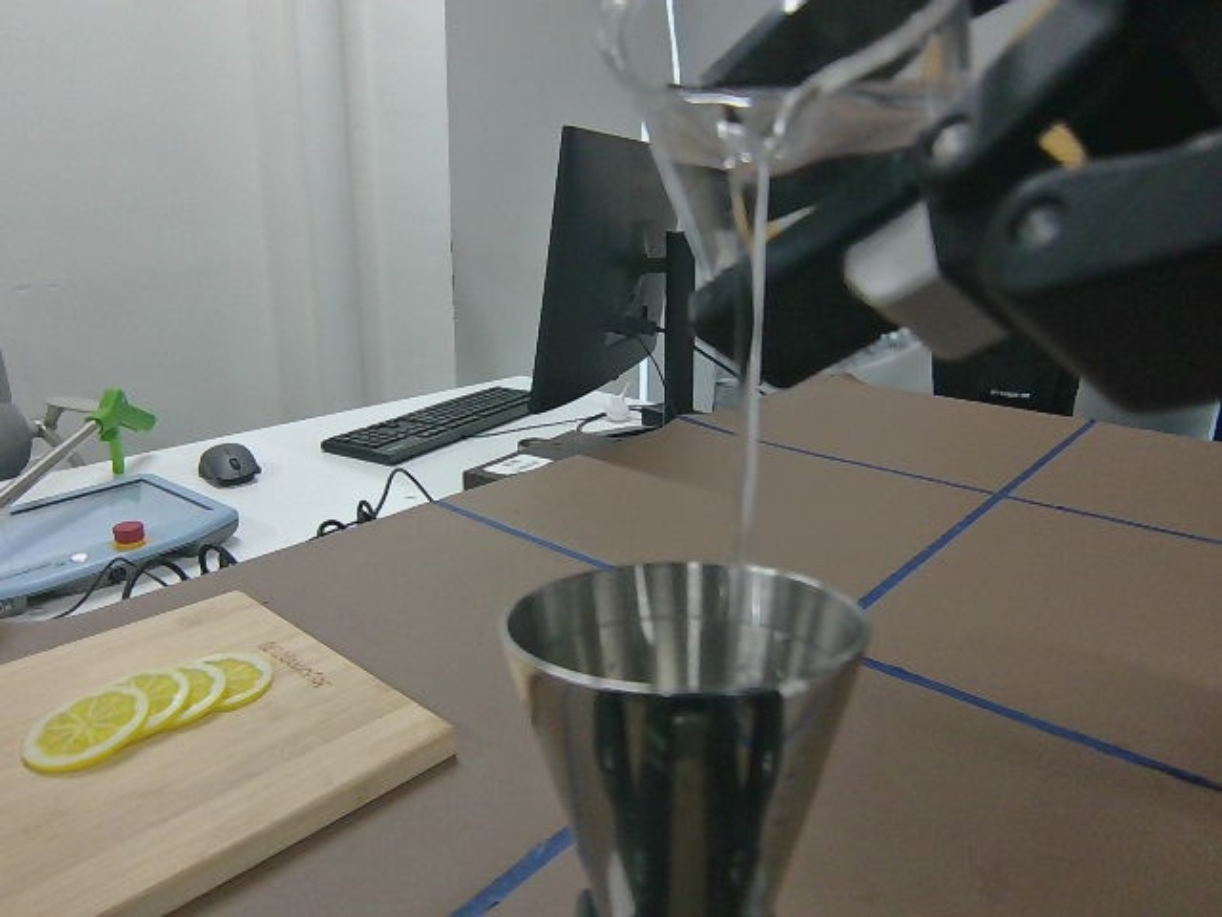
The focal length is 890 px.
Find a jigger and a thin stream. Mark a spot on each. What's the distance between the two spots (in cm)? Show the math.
Jigger: pixel (686, 709), depth ~ 18.5 cm
Thin stream: pixel (749, 383), depth ~ 18.4 cm
Offset across the image ~ 6.9 cm
Depth offset = 18.5 - 18.4 = 0.1 cm
Straight-line distance = sqrt(offset across the image**2 + depth offset**2) = sqrt(6.9**2 + 0.1**2) = 6.9 cm
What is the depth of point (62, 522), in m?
0.972
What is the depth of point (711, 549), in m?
0.749
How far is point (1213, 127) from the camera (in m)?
0.136
